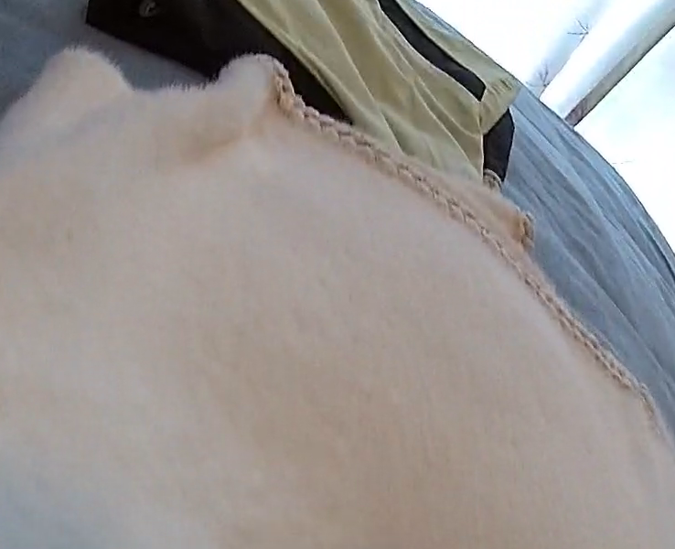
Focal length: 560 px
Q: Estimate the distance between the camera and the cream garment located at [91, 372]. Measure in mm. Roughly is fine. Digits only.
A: 104
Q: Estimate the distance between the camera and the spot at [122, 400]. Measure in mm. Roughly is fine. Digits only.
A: 104
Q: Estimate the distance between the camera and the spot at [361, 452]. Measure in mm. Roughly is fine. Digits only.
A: 132
